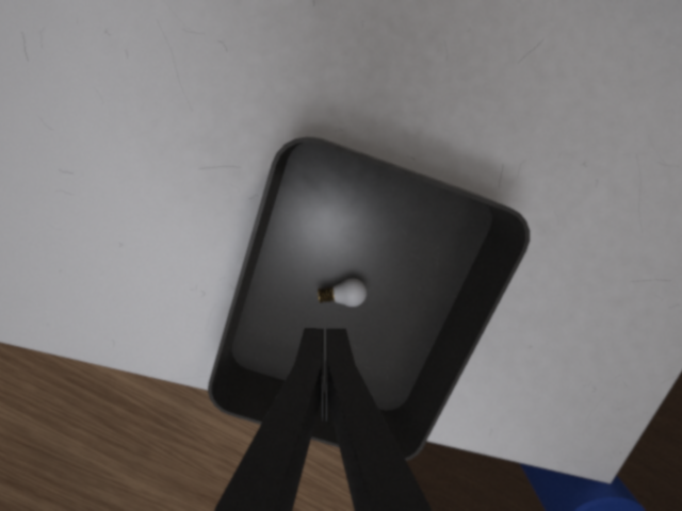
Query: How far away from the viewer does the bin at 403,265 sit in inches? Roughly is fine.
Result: It's roughly 13 inches from the lens.
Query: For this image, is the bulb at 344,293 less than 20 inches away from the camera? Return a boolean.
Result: True
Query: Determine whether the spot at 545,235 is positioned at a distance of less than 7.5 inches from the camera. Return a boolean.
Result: False
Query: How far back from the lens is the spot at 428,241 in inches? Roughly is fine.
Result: 13 inches or so.
